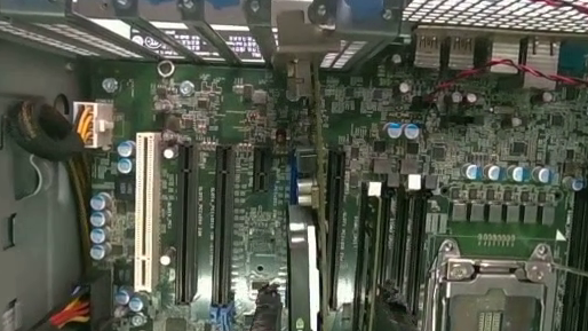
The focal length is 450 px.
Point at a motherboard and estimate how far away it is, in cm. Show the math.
Pixel: (438, 191)
Edge pixels: (91, 240), (571, 234)
Span in pixels = sqrt((571 - 91)^2 + (240 - 234)^2) = 480 px
Physical span ≈ 27.2 cm
Depth = focal length * physical span / span in pixels = 450 * 27.2 / 480 = 25.5 cm
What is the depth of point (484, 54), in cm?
23.8
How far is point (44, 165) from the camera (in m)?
0.206
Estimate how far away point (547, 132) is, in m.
0.255
